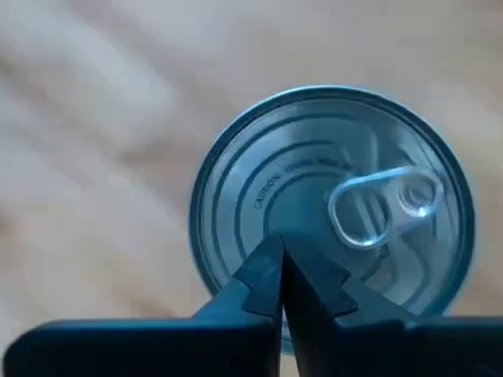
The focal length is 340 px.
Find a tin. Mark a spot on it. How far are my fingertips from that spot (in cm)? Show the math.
Where the fingertips would meet: at (285, 246), depth ≈ 10.9 cm
Tin: at (331, 167), depth ≈ 12.6 cm
Forward = object depth - fingertip depth = 12.6 - 10.9 = 1.7 cm
Right of the fingertips ≈ 1.9 cm
Down from the fingertips ≈ -2.7 cm
Distance = sqrt(forward^2 + right^2 + down^2) = sqrt(1.7^2 + 1.9^2 + (-2.7)^2) = 3.7 cm
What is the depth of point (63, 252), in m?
0.162
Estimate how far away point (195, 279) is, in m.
0.150
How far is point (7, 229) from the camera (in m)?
0.167
